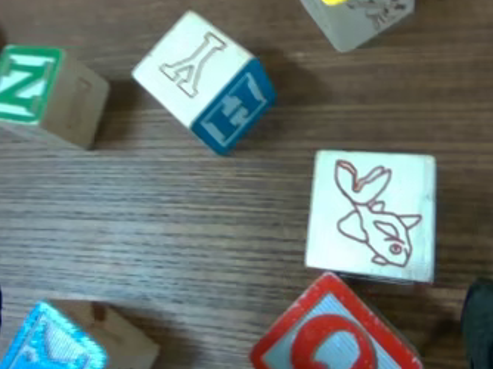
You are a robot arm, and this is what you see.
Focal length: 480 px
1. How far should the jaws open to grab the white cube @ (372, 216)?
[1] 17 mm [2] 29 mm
[2] 29 mm
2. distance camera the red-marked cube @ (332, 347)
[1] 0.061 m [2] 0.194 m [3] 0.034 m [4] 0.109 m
[4] 0.109 m
